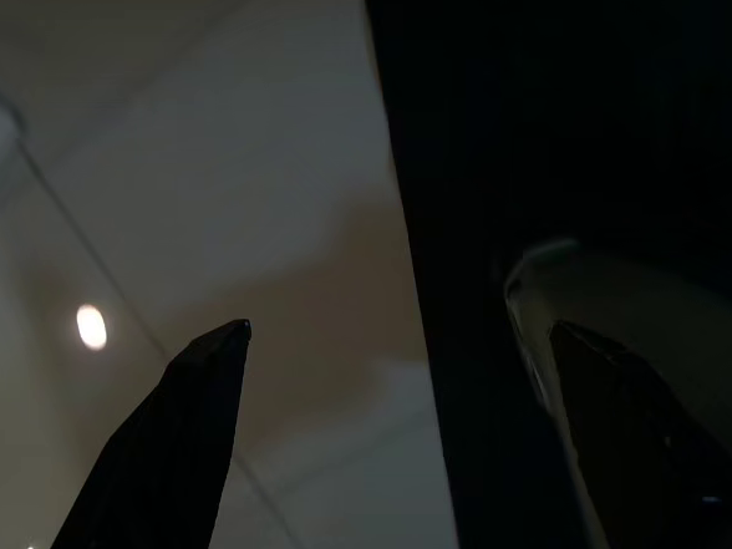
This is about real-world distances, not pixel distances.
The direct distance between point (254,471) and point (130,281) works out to 36.8 centimetres.
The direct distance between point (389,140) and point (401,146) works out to 1.9 centimetres.
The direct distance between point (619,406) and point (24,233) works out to 96.5 centimetres.
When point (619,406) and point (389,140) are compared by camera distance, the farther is point (389,140).
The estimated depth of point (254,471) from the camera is 83.8 centimetres.
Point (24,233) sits 83.4 centimetres from the camera.
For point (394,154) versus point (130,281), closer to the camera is point (394,154).
